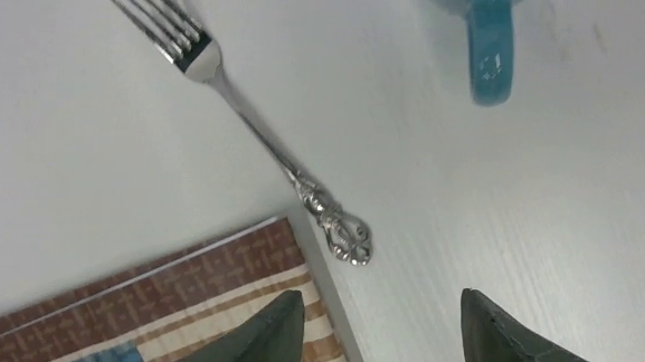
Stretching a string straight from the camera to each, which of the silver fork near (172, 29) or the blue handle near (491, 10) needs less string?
the blue handle
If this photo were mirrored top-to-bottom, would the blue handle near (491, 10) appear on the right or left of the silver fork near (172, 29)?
right
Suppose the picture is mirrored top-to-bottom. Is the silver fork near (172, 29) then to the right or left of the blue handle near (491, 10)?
left
